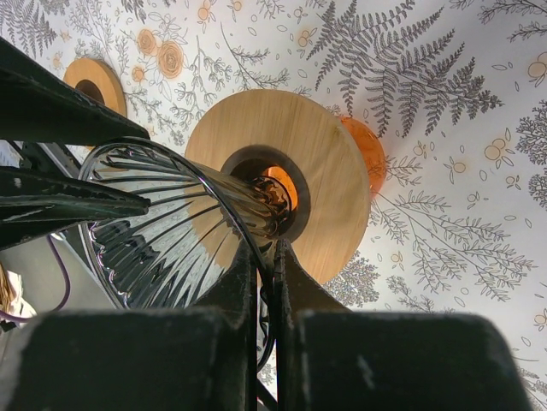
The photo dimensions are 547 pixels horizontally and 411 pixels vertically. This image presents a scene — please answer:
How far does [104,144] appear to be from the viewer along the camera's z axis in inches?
5.52

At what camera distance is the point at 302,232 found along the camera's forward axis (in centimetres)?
18.6

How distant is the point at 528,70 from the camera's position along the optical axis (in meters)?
0.229

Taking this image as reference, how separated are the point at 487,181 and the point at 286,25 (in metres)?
0.216

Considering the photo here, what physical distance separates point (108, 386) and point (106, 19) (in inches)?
19.15

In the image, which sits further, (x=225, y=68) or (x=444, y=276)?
(x=225, y=68)

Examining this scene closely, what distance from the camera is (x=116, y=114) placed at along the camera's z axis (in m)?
0.140

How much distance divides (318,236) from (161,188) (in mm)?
85

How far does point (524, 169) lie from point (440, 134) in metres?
0.064

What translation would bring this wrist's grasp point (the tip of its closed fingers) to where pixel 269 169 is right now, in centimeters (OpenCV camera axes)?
(0.1, -3.8, 3.8)

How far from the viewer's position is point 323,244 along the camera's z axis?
181mm

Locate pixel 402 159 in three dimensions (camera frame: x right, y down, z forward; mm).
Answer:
(111, -40, 284)

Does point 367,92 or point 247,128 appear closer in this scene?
point 247,128

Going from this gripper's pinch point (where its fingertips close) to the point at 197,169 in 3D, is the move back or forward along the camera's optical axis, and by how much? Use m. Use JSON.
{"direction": "back", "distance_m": 0.019}

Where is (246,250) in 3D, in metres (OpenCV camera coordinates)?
(-0.010, 0.016, 0.125)

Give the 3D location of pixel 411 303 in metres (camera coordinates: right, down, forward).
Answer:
(0.131, 0.091, 0.313)

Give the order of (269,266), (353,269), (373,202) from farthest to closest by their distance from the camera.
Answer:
(353,269), (373,202), (269,266)

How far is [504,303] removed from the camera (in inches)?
10.78

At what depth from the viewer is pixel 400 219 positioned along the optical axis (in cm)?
29.8

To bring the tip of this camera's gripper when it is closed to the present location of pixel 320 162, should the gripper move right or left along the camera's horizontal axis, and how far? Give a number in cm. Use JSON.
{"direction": "right", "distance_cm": 2.7}

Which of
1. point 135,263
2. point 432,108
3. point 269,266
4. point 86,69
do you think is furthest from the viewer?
point 86,69

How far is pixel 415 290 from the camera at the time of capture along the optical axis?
308 mm

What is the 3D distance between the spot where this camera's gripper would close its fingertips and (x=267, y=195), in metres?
0.045

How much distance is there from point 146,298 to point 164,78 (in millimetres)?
293

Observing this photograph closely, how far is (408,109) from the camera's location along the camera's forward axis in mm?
272

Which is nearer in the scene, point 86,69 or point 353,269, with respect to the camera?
point 353,269

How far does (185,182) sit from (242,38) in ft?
0.732
